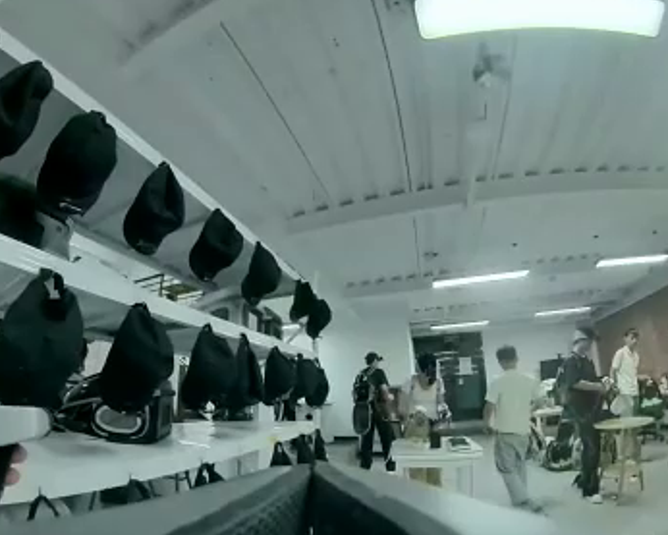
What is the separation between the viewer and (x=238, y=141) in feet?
6.587

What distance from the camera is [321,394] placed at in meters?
1.551

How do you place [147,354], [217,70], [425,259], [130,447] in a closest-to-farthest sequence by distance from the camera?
1. [147,354]
2. [130,447]
3. [217,70]
4. [425,259]

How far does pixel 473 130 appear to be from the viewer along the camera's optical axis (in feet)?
6.203

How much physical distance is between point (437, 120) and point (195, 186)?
1696mm

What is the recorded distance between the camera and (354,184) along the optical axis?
8.314ft

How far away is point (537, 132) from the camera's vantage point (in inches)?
75.44

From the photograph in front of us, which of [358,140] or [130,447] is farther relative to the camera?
[358,140]

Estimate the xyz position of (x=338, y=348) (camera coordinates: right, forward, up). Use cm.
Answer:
(9.8, 510.4, -145.7)

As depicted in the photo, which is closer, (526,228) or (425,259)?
(526,228)

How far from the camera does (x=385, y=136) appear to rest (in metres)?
2.059

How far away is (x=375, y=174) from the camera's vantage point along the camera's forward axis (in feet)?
7.990

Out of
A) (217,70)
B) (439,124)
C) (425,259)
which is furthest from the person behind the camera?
(425,259)

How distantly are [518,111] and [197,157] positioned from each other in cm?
229.6

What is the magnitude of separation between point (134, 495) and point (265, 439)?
0.638 m

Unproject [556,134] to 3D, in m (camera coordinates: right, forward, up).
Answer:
(1.676, 1.906, 1.066)

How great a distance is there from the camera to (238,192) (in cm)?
249.9

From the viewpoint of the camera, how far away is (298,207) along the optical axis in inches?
109.68

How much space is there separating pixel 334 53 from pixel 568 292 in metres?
4.951

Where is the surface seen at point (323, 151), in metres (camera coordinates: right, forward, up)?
(-0.072, 2.178, 0.875)

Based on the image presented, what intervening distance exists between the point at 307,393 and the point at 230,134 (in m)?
1.778

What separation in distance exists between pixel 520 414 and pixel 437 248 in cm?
210.9

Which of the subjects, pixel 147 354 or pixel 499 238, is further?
pixel 499 238
